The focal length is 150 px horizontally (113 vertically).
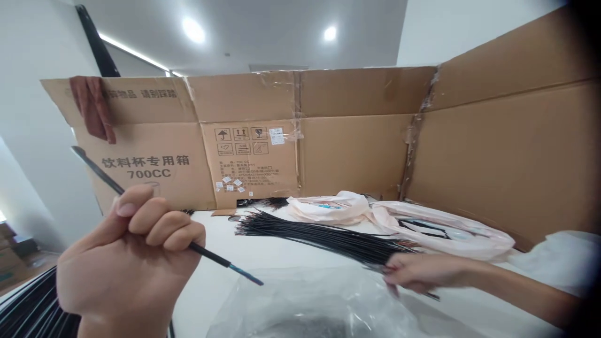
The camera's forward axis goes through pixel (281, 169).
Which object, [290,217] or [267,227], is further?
[290,217]

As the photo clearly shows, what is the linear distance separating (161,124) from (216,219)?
53.1 cm

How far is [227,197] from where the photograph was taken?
0.676 meters

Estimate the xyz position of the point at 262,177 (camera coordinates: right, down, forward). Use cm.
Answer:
(-8.5, 4.6, 65.1)

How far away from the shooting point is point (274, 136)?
599 mm

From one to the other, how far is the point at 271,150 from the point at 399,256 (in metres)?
0.527

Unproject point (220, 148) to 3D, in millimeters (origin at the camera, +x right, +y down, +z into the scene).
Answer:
(-254, -112, 613)

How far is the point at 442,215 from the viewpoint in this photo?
0.505 metres

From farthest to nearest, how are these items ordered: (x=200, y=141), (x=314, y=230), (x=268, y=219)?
1. (x=200, y=141)
2. (x=268, y=219)
3. (x=314, y=230)

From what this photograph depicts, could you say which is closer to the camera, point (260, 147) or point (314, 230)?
point (314, 230)

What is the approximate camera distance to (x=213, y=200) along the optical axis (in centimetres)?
67.8

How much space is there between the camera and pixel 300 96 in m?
0.545

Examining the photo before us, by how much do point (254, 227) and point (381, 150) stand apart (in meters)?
0.672

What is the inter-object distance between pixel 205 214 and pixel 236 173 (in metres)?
0.270

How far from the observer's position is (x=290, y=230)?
478 millimetres

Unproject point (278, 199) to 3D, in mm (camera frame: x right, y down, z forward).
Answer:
(-17, 205, 749)

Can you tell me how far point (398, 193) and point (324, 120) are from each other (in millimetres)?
598

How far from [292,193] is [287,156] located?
8.83 inches

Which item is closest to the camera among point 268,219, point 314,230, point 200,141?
point 314,230

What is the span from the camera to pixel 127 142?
58.3cm

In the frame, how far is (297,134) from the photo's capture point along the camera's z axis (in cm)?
59.4

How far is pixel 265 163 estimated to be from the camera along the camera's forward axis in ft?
2.071
